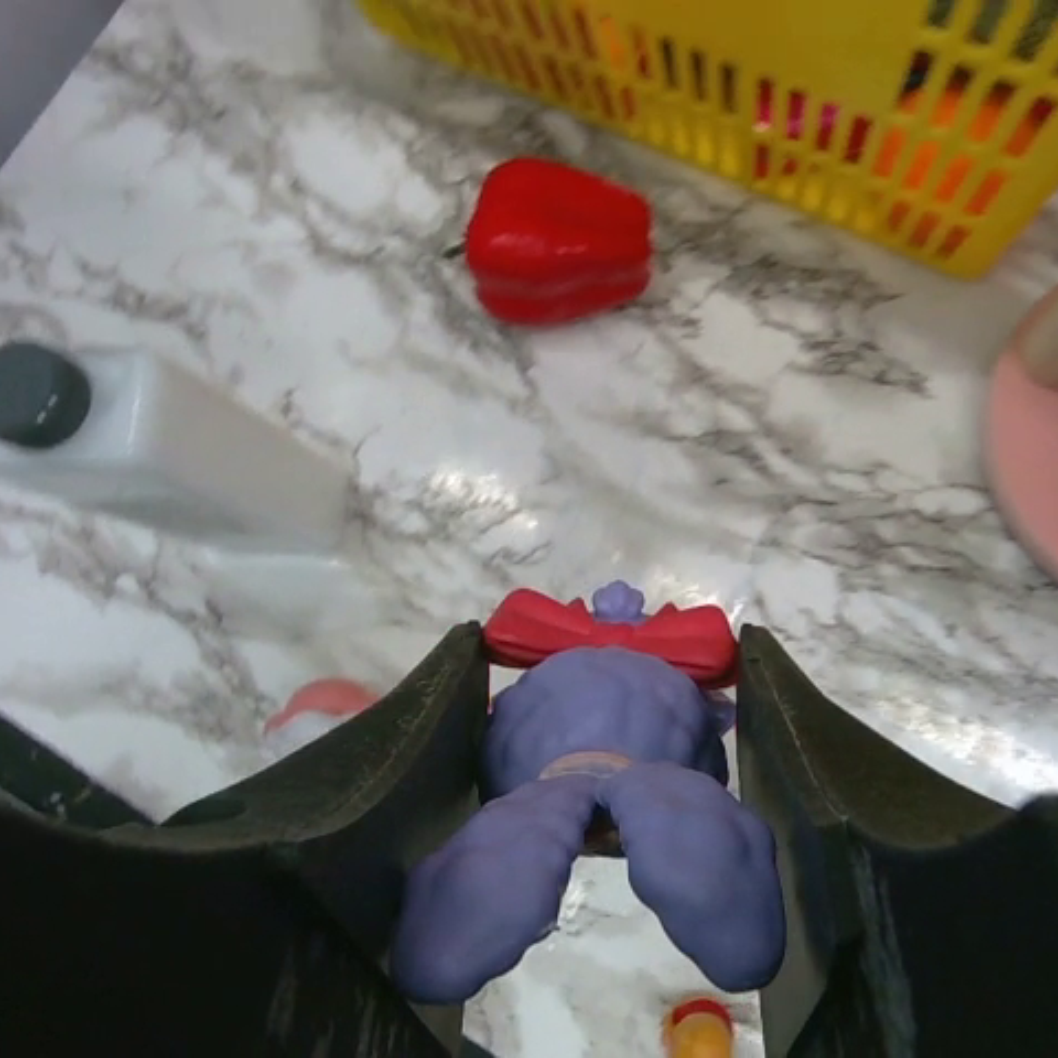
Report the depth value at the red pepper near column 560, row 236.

Looks like 40.7 cm.

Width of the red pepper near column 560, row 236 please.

I'd say 8.8 cm.

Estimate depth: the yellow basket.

33.4 cm or so.

